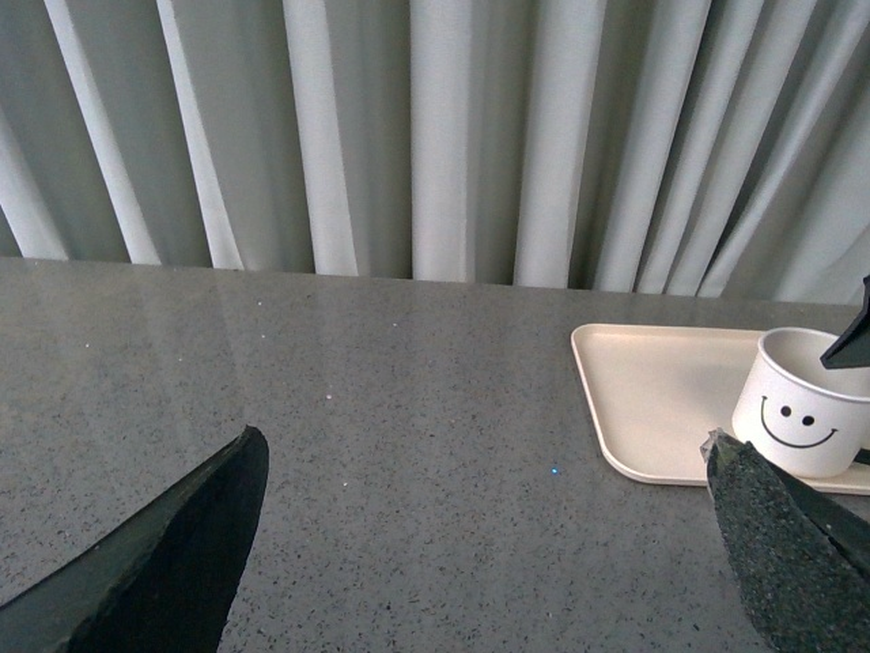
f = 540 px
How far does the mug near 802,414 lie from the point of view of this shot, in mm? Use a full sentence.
Judging by eye, the mug near 802,414 is 382 millimetres from the camera.

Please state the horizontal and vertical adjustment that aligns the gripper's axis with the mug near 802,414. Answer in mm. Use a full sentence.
To center the mug near 802,414 on the tool axis, the gripper moves 254 millimetres to the right and 171 millimetres down.

